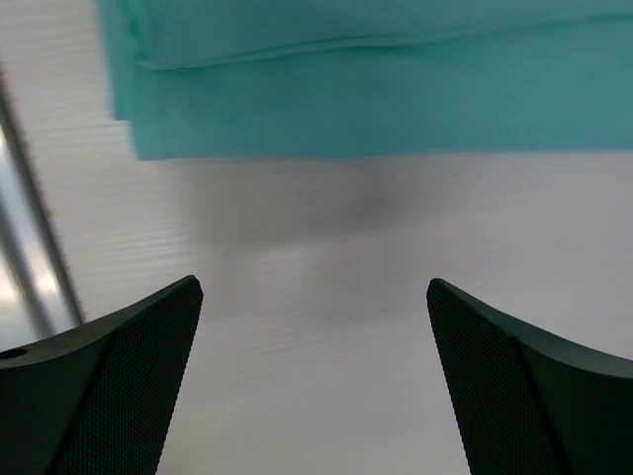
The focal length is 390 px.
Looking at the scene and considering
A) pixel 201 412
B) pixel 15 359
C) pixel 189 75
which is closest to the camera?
pixel 15 359

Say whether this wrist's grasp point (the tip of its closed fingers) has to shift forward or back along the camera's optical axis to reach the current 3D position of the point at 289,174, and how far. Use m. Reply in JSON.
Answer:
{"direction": "forward", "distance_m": 0.044}

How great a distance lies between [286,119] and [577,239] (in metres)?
0.190

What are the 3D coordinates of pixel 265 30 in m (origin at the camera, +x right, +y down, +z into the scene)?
(-0.022, -0.086, 0.161)

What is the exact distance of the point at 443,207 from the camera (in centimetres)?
21.2

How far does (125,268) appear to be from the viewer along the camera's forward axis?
7.72 inches

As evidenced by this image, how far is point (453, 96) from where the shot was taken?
187 mm

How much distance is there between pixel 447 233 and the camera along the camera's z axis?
0.715ft

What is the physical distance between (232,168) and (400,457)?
0.230 meters

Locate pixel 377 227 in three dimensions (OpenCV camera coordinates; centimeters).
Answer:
(3.2, -0.5, 21.0)

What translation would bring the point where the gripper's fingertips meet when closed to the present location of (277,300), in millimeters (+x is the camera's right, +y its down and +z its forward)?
(-20, 17, 66)

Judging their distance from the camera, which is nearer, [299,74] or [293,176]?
[299,74]

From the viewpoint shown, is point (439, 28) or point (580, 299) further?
point (580, 299)

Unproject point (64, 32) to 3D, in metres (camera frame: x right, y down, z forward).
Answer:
(-0.105, -0.085, 0.159)

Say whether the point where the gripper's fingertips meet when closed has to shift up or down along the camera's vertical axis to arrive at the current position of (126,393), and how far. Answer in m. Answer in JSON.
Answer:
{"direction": "down", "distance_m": 0.019}

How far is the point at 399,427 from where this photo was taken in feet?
0.861

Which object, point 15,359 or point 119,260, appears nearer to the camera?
point 15,359

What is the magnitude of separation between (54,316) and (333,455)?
19.3 centimetres

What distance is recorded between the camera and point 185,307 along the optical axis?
132 millimetres

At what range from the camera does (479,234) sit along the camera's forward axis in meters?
0.222

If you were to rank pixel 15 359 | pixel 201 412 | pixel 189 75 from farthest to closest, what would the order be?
1. pixel 201 412
2. pixel 189 75
3. pixel 15 359

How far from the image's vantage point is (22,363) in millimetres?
65

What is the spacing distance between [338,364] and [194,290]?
0.413ft

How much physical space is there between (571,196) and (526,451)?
191 millimetres

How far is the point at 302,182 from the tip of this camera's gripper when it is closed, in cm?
6.5

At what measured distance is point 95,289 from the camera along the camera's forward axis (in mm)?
197

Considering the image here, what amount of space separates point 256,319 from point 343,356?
0.060 meters
